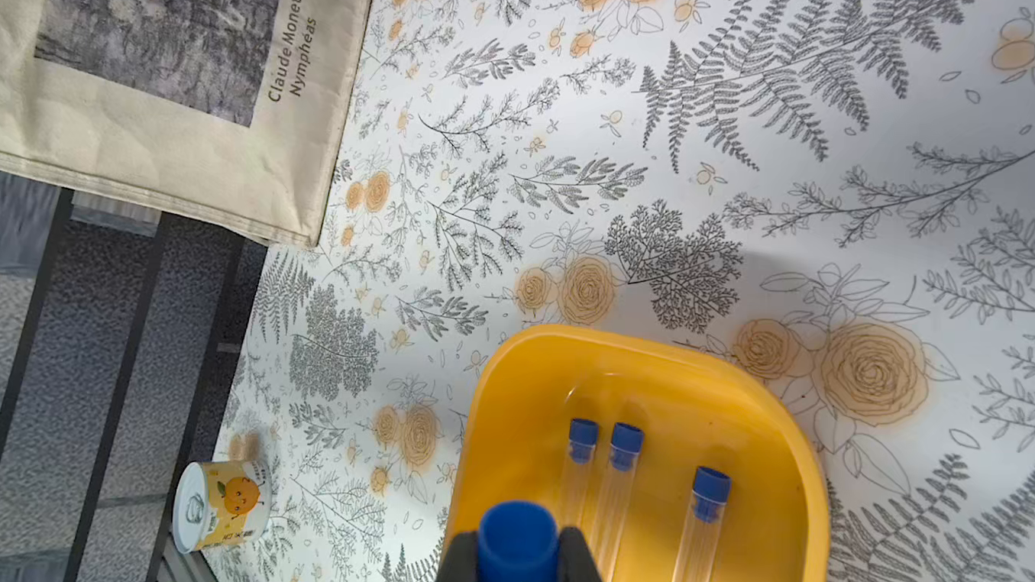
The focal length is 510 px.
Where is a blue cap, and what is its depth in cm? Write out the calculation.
Position in the image: (515, 532)
Endpoints: (477, 578), (557, 578)
Size in the image = 557 - 477 = 80 px
True size ~ 1.3 cm
Distance from the camera = focal length * true size / size in the image = 510 * 1.3 / 80 = 8.3 cm
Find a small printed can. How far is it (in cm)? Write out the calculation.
Position in the image: (224, 490)
Endpoints: (173, 508), (270, 505)
Size in the image = sqrt((270 - 173)**2 + (508 - 505)**2) = 97 px
True size ~ 9.1 cm
Distance from the camera = focal length * true size / size in the image = 510 * 9.1 / 97 = 47.8 cm
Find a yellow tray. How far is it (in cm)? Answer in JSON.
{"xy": [561, 373], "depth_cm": 28.3}
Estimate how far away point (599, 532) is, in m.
0.27
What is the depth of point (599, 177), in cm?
32.5
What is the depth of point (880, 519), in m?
0.20
